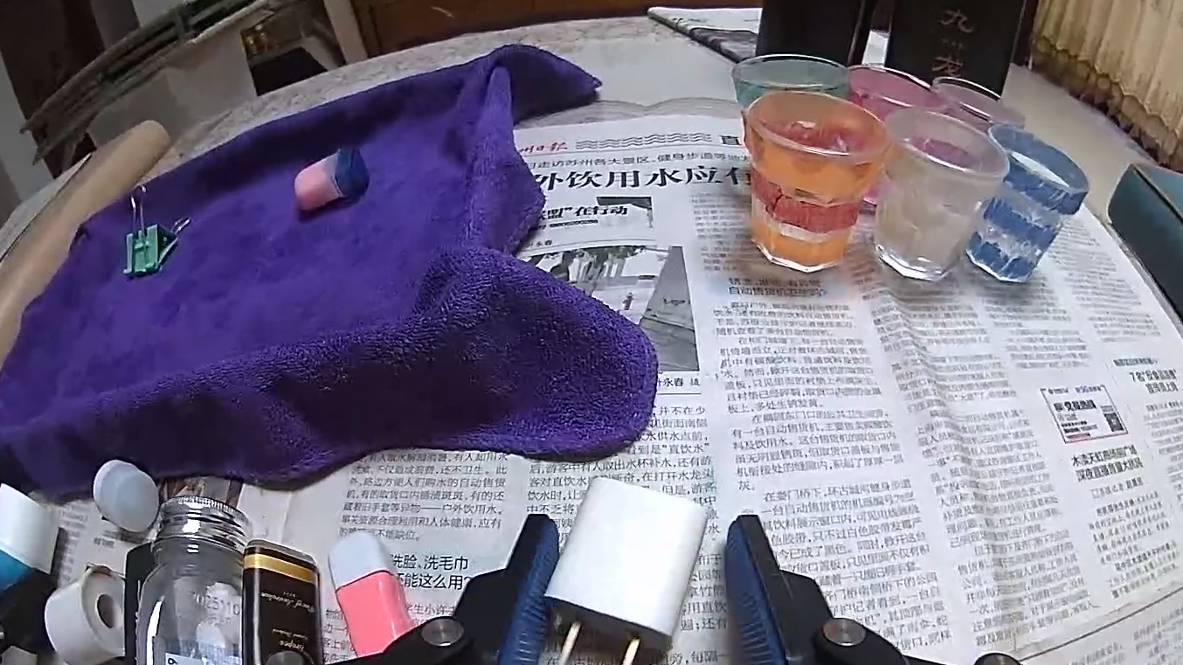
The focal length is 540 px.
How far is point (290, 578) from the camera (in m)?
0.107
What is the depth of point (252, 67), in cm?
134.4
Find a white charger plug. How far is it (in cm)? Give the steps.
Position in the image: (632, 567)
Endpoints: (554, 570), (681, 608)
Size in pixels = sqrt((681 - 554)**2 + (608 - 570)**2) = 133 px
Actual size ~ 2.5 cm
Distance = focal length * actual size / size in pixels = 540 * 2.5 / 133 = 10.2 cm
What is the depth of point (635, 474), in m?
0.136
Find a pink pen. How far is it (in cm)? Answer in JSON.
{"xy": [369, 600], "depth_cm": 10.6}
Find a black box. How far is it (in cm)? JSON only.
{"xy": [279, 610], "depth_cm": 9.9}
